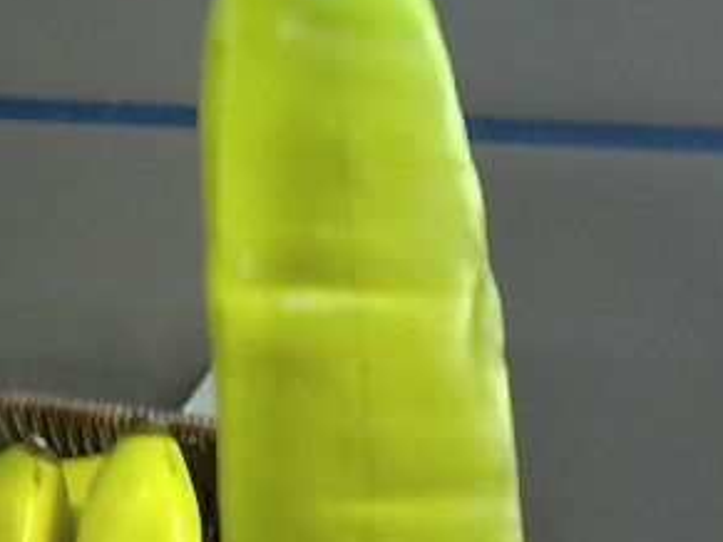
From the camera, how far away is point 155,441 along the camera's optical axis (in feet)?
1.139

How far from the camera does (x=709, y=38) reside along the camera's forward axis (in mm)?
449

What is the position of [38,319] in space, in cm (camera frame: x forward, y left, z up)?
(45.2, 12.9, -1.9)

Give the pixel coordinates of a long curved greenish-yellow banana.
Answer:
(354, 386)

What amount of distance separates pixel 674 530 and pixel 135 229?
23.0 centimetres

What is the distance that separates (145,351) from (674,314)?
7.82 inches

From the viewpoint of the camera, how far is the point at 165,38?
474 millimetres

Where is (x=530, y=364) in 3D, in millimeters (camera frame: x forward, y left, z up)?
(428, -61, -34)

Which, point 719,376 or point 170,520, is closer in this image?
point 170,520

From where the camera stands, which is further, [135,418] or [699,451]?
[699,451]

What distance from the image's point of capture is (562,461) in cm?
41.9

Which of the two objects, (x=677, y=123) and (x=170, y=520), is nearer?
(x=170, y=520)

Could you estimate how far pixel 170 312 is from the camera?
44.7 centimetres

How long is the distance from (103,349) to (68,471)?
0.234 feet

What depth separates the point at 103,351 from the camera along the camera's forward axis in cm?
44.6

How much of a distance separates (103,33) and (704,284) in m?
0.261

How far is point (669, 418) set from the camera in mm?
419

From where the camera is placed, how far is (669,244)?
1.419 ft
